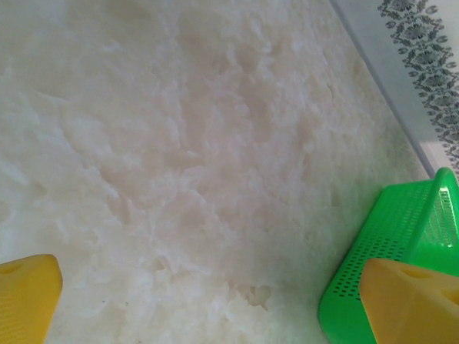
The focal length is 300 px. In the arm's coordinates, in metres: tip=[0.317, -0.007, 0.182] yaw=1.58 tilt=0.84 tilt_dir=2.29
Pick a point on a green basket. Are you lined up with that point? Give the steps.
Green basket: pixel (410, 226)
Going straight down, the gripper lands at: (61, 216)
Gap right in the image ≈ 0.436 m
Gap up in the image ≈ -0.037 m
Image right, in the arm's axes = (cos(yaw), sin(yaw)) = (cos(1.58), sin(1.58)) = (-0.009, 1.000)
Image up, in the arm's axes = (-sin(yaw), cos(yaw)) = (-1.000, -0.009)
Move = gap right × image right + gap up × image up = 0.436 × (-0.009, 1.000) + (-0.037) × (-1.000, -0.009) = (0.033, 0.436) m
New position = tip + move = (0.317, -0.007) + (0.033, 0.436) = (0.350, 0.429) m
Distance to move = √(0.033² + 0.436²) = 0.437 m
Lined up (within 0.02 m)? 0.437 ≥ 0.02, so no
